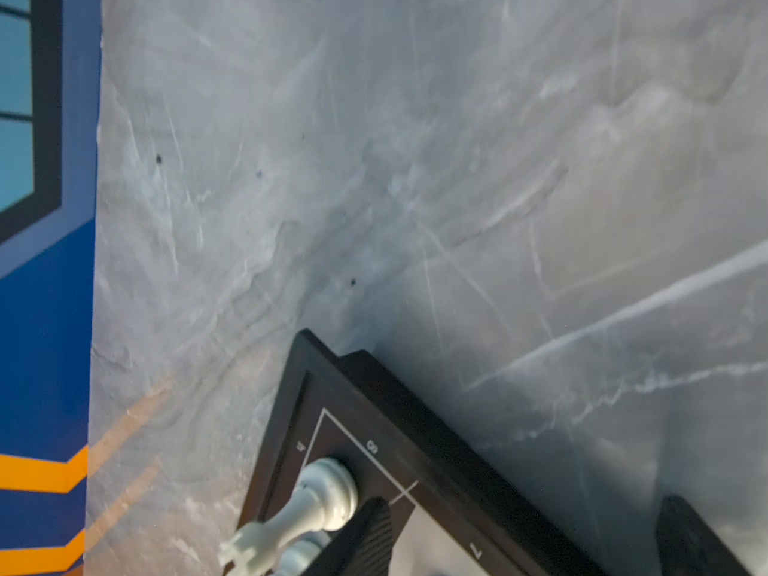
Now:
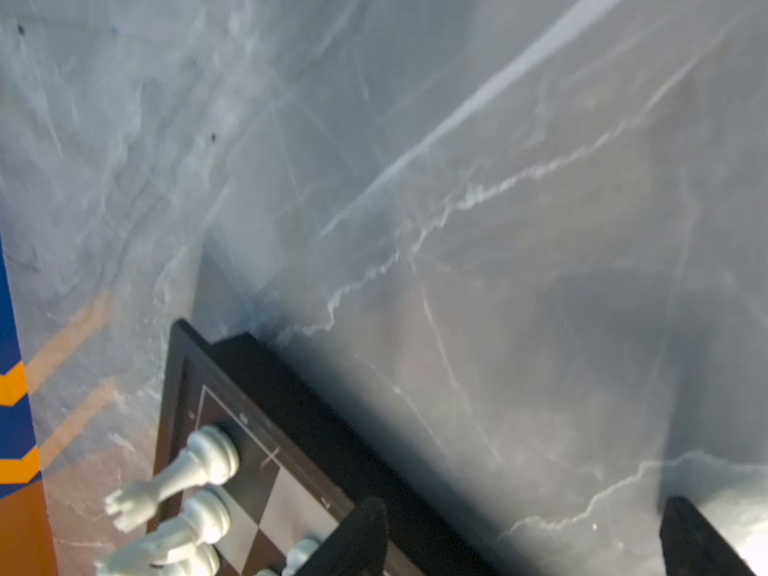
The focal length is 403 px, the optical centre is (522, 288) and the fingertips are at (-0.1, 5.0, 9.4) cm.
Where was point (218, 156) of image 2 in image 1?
[355, 299]
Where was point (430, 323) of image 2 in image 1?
[584, 496]
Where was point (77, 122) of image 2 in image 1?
[201, 246]
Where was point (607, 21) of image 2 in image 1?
out of view
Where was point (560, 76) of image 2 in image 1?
out of view
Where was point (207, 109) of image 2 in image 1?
[350, 255]
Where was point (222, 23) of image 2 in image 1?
[382, 183]
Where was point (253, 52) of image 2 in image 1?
[412, 213]
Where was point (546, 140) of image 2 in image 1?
[751, 342]
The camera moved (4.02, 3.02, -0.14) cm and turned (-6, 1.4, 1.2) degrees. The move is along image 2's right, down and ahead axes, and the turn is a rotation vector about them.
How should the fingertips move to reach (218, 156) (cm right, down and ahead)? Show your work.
Match in image 1: (355, 299)
Lens distortion: small
Corrected for the turn = (355, 299) rotated by (6, -1.4, -1.2) degrees = (343, 260)
Disparity in x = 343 - 218 = 125 px
Pixels from centre = 343 - 522 = -179 px
Depth = (focal length * move right - pixels from centre * move ahead) / disparity = (403 * 4.02 - (-179) * (-0.14)) / 125 = (1620.06 - 25.06) / 125 = 1595 / 125 = 12.8 cm
Right of the camera ~ -9.7 cm
Down from the camera ~ -3.9 cm
Offset = (right, down, depth) - fingertips = (-9.7, -3.9, 12.8) - (-0.1, 5.0, 9.4) = (-9.6, -8.9, 3.4) cm
If I closed now, would that point be between the fingertips? no
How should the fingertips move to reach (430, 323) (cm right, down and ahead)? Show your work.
Match in image 1: (584, 496)
Lens distortion: small
Corrected for the turn = (584, 496) rotated by (6, -1.4, -1.2) degrees = (575, 443)
Disparity in x = 575 - 430 = 145 px
Pixels from centre = 575 - 522 = 53 px
Depth = (focal length * move right - pixels from centre * move ahead) / disparity = (403 * 4.02 - 53 * (-0.14)) / 145 = (1620.06 - (-7.42)) / 145 = 1627.48 / 145 = 11.2 cm
Right of the camera = (x - centre x) * depth / focal length = (430 - 522) * 11.2 / 403 = -2.6 cm
Down from the camera = (y - centre y) * depth / focal length = (323 - 288) * 11.2 / 403 = 1.0 cm
Offset = (right, down, depth) - fingertips = (-2.6, 1.0, 11.2) - (-0.1, 5.0, 9.4) = (-2.5, -4.0, 1.8) cm
If I closed now, would that point be between the fingertips? no
